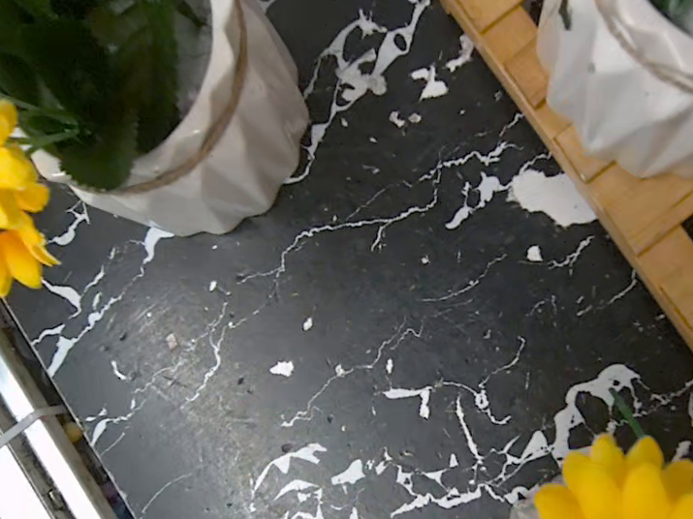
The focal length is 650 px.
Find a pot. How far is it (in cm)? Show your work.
Location: (208, 178)
Edges: (126, 217), (265, 16)
Size in pixels = sqrt((265 - 126)^2 + (217 - 16)^2) = 244 px
Real size ≈ 7.6 cm
Distance from the camera = focal length * real size / size in pixels = 650 * 7.6 / 244 = 20.2 cm
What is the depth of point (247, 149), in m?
0.215
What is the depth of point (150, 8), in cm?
19.8
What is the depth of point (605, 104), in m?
0.189
